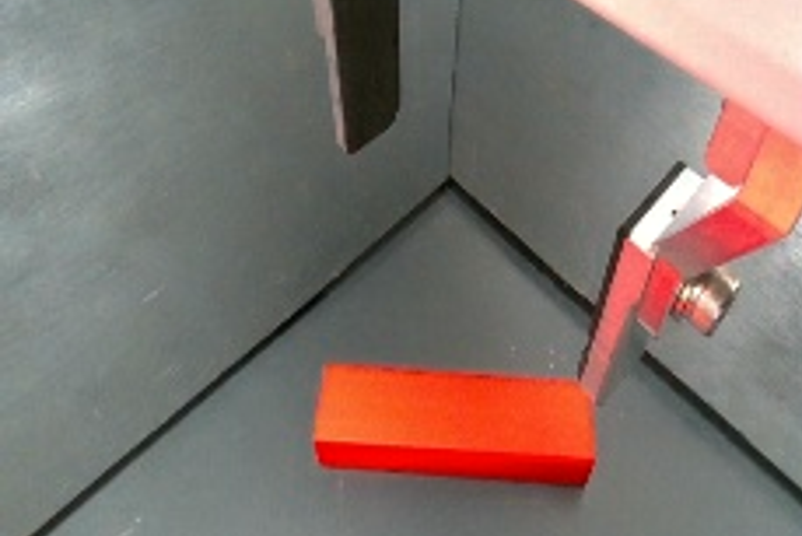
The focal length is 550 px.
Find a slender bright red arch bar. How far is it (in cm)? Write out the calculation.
Location: (369, 418)
Endpoints: (316, 415), (592, 434)
Size in the image = √((592 - 316)² + (434 - 415)²) = 277 px
Physical size ≈ 14.9 cm
Depth = focal length × physical size / size in the image = 550 × 14.9 / 277 = 29.6 cm
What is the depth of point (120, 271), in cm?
29.9
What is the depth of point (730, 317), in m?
0.313
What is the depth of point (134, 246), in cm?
30.2
